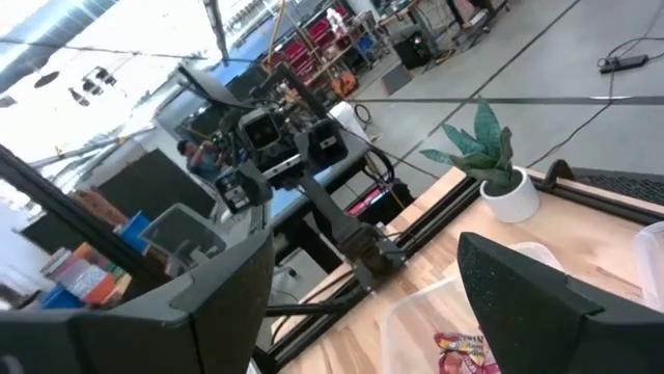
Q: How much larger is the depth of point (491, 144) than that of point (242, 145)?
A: 0.15 metres
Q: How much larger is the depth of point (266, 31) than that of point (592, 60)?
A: 2.35 metres
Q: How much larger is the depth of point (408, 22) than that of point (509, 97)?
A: 2.52 metres
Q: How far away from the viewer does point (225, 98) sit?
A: 1.12 metres
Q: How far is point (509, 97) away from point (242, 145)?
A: 3.28 metres
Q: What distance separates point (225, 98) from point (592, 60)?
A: 3.01 metres
